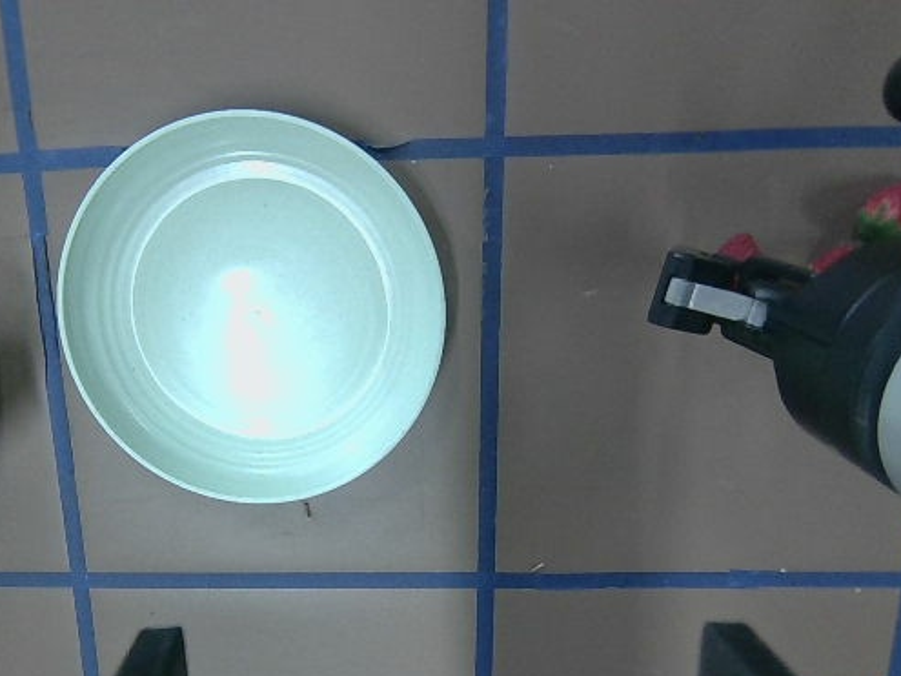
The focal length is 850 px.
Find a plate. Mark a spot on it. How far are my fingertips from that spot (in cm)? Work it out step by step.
Where the fingertips would meet: at (441, 641), depth: about 15.9 cm
Plate: at (253, 308), depth: about 44.6 cm
Forward = object depth - fingertip depth = 44.6 - 15.9 = 28.7 cm
Right of the fingertips: about -7.8 cm
Down from the fingertips: about -10.5 cm
Total distance = sqrt(forward^2 + right^2 + down^2) = sqrt(28.7^2 + (-7.8)^2 + (-10.5)^2) = 31.5 cm
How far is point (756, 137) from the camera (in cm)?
41.9
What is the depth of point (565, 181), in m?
0.428
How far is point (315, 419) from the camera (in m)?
0.460
